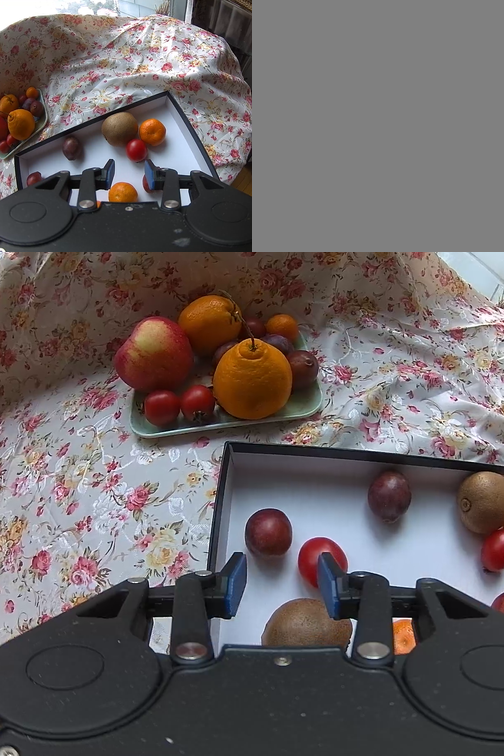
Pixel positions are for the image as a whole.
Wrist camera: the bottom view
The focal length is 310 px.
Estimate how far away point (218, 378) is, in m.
0.24
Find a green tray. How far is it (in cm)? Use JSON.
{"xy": [302, 406], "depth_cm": 28.6}
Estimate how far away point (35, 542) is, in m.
0.21
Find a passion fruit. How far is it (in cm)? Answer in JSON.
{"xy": [389, 496], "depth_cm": 21.9}
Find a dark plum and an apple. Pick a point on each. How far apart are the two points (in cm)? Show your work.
Dark plum: pixel (268, 531), depth ≈ 20.5 cm
Apple: pixel (153, 353), depth ≈ 23.1 cm
Gap in the image plane ≈ 17.6 cm
Depth gap = 23.1 - 20.5 = 2.6 cm
Total distance = √(gap in the image plane² + depth gap²) = √(17.6² + 2.6²) = 17.8 cm
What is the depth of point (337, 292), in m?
0.32
